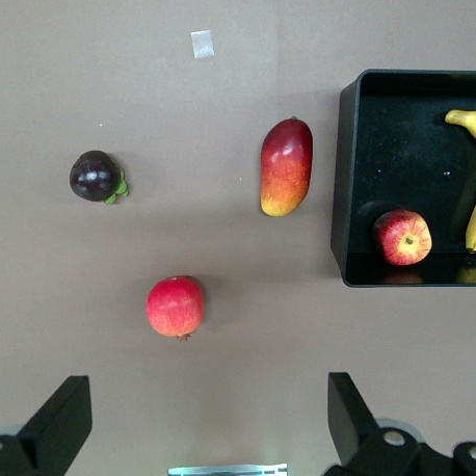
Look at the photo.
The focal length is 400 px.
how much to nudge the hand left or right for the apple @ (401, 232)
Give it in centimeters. Right by 21.2 centimetres
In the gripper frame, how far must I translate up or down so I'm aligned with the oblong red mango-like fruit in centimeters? Up by 13.8 centimetres
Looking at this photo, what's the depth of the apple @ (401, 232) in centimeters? Approximately 49.5 centimetres
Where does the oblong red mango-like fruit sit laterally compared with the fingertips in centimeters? Right by 7.0 centimetres
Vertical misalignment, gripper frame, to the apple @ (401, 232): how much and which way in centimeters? Up by 3.2 centimetres
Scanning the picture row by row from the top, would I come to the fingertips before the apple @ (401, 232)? No
